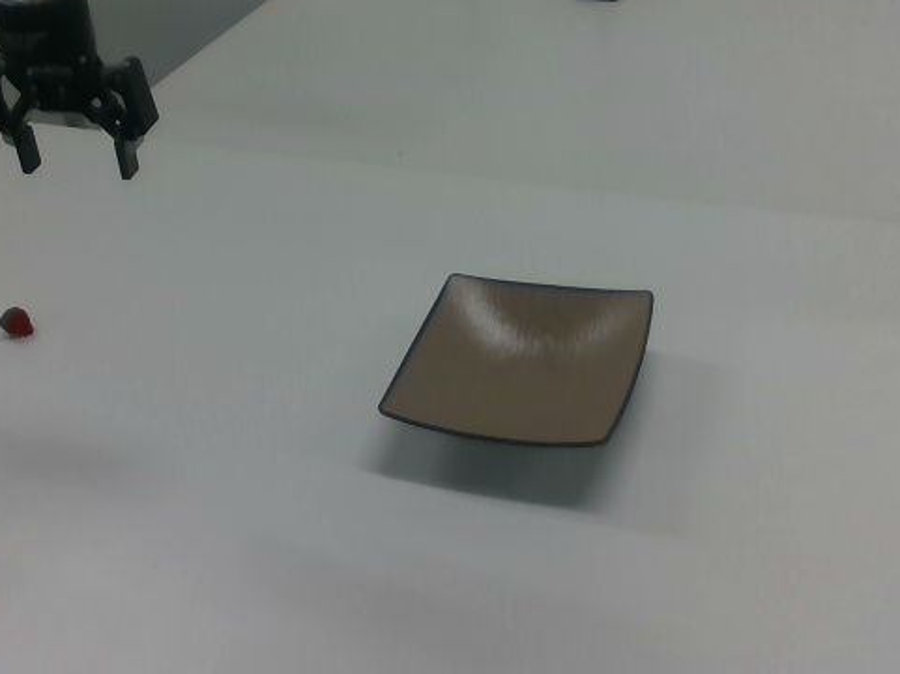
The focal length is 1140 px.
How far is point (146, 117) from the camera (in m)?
0.93
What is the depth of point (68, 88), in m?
0.91
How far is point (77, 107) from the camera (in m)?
0.92
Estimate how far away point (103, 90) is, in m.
0.94
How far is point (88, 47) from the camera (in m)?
0.90
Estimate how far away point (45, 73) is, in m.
0.92
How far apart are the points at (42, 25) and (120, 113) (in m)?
0.11
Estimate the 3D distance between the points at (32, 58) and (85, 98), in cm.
5.5
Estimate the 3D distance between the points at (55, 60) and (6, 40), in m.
0.04
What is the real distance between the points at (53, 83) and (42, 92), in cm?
1.5
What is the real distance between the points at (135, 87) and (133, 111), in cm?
2.1
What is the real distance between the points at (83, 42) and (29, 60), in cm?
4.4
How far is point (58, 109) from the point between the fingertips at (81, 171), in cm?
6.6
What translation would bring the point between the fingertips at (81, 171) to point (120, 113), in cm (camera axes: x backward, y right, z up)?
3.4, 4.1, 4.7
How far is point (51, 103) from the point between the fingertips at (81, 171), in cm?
7.1
